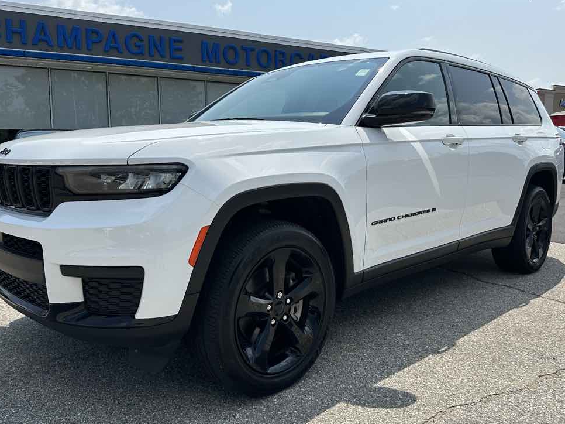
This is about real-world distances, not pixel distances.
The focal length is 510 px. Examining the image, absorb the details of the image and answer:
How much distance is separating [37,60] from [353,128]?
13.1 m

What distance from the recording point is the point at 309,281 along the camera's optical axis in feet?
8.45

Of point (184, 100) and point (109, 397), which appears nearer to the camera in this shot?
point (109, 397)

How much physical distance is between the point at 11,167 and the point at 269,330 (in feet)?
4.71

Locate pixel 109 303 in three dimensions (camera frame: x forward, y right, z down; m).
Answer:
(2.03, -0.70, 0.37)

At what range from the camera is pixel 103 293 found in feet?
6.65

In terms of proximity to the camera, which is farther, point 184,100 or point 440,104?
point 184,100

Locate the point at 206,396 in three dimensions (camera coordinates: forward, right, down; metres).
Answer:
(2.47, -0.37, 0.89)

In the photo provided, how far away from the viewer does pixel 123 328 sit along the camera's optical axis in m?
2.02

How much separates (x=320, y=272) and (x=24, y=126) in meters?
13.9

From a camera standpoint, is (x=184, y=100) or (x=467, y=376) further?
(x=184, y=100)

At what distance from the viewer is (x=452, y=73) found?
12.4 ft

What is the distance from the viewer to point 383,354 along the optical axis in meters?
2.99

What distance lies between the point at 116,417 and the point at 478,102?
3349 millimetres

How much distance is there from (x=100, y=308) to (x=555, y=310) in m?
3.27

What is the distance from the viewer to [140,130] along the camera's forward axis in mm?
2498

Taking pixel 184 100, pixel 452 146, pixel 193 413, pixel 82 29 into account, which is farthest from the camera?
pixel 184 100

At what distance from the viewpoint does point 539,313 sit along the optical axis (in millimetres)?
3740

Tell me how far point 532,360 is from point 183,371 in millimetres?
1965

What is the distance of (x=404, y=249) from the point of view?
10.4ft

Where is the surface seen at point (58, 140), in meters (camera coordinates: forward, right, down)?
(2.24, -1.01, -0.32)

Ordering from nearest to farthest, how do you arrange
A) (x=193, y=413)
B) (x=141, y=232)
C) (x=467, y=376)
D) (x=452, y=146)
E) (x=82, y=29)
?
(x=141, y=232) → (x=193, y=413) → (x=467, y=376) → (x=452, y=146) → (x=82, y=29)

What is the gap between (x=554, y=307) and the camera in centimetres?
387
